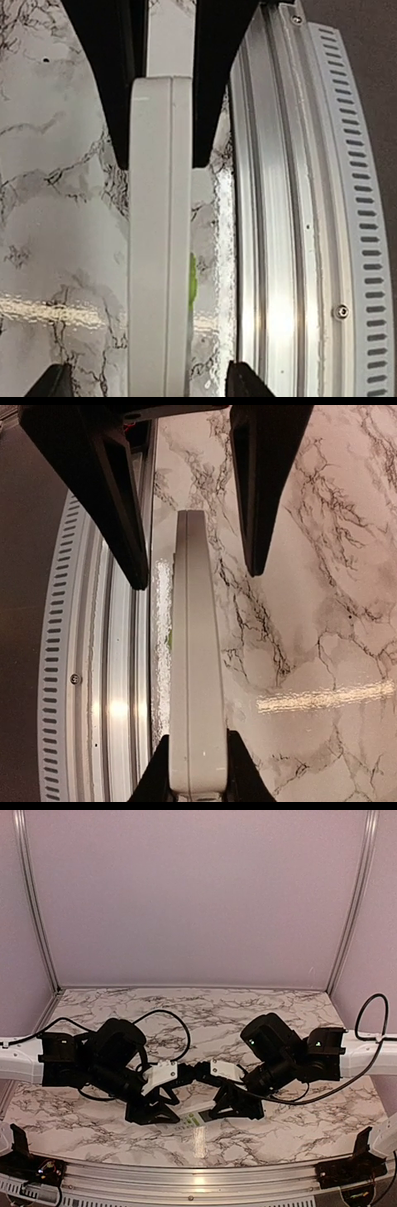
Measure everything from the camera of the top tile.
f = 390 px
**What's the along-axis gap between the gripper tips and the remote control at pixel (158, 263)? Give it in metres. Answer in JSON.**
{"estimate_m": 0.010}

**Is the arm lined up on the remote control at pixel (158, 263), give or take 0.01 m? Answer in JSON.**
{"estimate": false}

